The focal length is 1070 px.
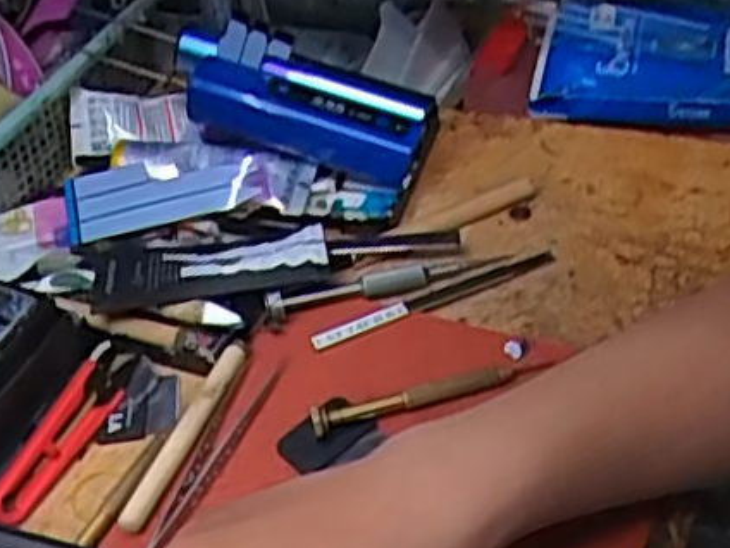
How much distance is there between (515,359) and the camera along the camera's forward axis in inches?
18.80

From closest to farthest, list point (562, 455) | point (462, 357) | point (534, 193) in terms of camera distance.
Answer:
1. point (562, 455)
2. point (462, 357)
3. point (534, 193)

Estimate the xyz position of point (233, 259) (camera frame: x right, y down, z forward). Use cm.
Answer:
(-6.4, -0.7, 51.9)

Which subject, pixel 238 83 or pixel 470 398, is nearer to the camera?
pixel 470 398

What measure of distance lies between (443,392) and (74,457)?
16.9cm

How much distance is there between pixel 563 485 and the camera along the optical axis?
36.5 centimetres

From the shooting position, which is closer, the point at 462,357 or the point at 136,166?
the point at 462,357

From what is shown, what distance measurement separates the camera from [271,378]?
492mm

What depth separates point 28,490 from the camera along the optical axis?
0.463 metres

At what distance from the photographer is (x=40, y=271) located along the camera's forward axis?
549 millimetres

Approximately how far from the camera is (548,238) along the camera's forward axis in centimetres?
53.9

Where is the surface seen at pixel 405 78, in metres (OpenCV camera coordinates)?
(0.028, -0.136, 0.752)

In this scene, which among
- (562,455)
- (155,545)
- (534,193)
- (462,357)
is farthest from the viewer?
(534,193)

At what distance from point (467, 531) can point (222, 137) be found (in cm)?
29.7

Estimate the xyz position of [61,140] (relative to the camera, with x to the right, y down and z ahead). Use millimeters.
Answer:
(-173, -76, 602)

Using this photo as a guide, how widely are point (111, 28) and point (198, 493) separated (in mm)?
277

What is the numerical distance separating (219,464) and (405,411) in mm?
83

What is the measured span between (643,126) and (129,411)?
31.1 centimetres

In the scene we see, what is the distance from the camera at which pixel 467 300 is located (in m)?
0.515

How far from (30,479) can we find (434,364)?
0.187 meters

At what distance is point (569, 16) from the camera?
2.120 ft

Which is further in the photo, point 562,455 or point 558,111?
point 558,111

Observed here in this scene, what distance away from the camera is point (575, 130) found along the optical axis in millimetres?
595
